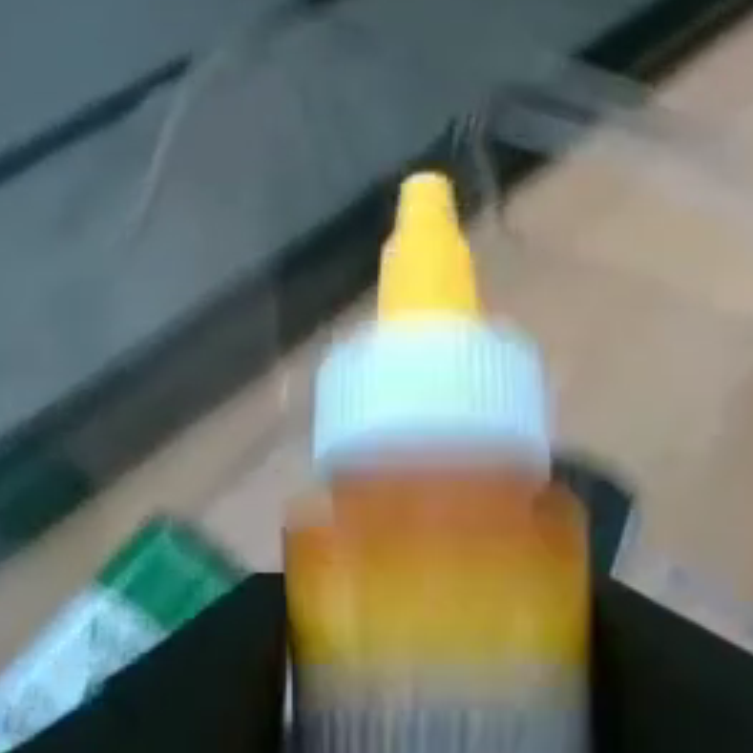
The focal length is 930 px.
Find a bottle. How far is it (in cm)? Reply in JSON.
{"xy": [436, 536], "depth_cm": 9.0}
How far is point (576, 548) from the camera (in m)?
0.094
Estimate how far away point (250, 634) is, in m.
0.087
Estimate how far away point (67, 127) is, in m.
1.763
